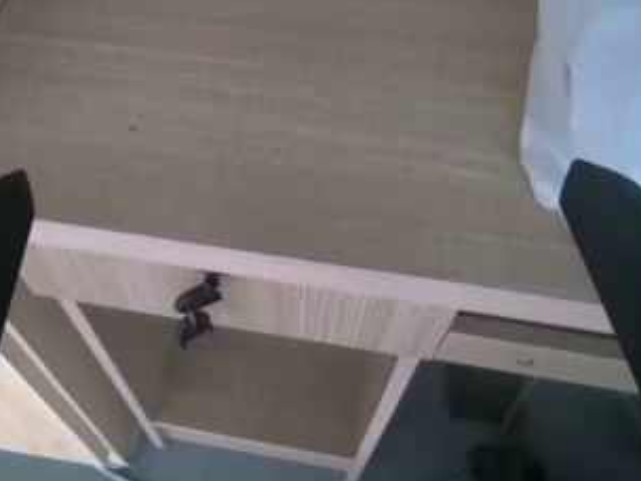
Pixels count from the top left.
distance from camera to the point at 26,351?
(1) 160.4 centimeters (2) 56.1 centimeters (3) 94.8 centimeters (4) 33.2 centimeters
(2) 56.1 centimeters

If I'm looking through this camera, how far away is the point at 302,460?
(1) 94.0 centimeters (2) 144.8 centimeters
(1) 94.0 centimeters

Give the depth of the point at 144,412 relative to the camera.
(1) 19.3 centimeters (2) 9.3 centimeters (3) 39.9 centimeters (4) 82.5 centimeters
(4) 82.5 centimeters

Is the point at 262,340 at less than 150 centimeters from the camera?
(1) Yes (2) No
(1) Yes

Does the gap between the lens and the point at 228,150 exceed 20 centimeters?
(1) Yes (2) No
(1) Yes

